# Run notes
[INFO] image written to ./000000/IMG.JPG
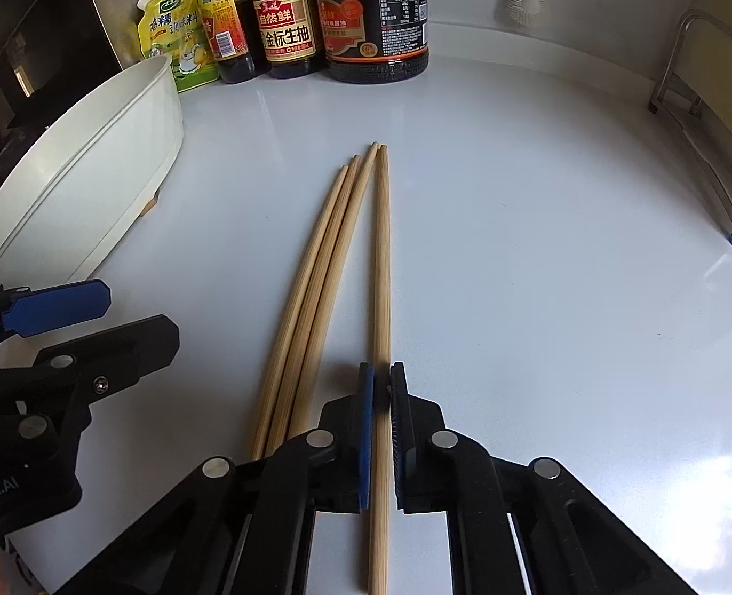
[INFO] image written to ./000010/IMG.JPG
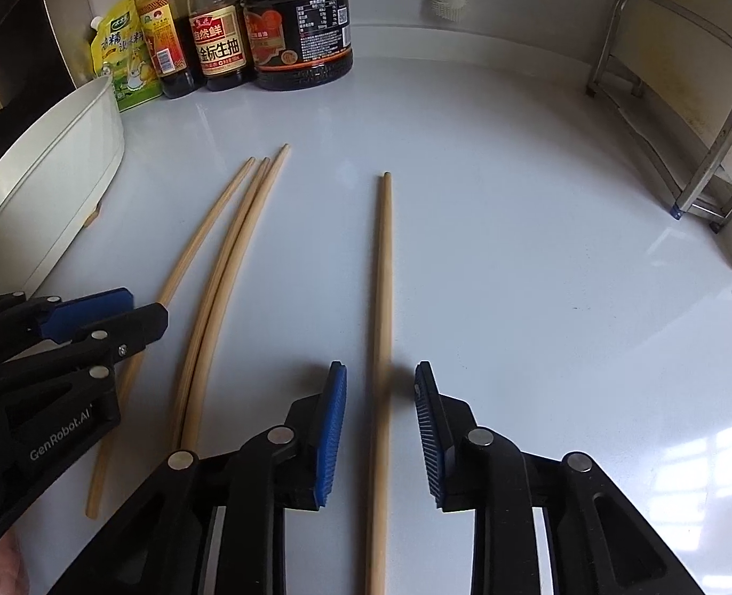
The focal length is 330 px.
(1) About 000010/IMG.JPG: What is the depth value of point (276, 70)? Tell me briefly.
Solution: From where the picture was taken, point (276, 70) is about 24.2 centimeters away.
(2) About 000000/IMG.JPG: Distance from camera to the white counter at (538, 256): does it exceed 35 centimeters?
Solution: No.
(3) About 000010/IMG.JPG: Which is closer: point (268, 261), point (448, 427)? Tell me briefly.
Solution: Comparing point (268, 261) and point (448, 427), the smaller distance from the camera belongs to point (448, 427).
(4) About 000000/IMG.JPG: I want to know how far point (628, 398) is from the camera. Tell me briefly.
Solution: Point (628, 398) is at a depth of 11.0 centimeters.
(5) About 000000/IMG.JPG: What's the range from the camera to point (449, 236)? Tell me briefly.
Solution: Relative to the camera, point (449, 236) sits at a depth of 16.1 centimeters.
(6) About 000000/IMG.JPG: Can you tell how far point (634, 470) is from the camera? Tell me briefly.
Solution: Point (634, 470) is at a depth of 9.4 centimeters.
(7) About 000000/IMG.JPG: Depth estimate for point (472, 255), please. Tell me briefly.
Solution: The depth of point (472, 255) is 15.4 centimeters.
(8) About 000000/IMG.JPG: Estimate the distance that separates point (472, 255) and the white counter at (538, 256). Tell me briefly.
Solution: The distance of point (472, 255) from the white counter at (538, 256) is about 3.6 centimeters.
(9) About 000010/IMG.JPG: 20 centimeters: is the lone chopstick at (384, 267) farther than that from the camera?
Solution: No.
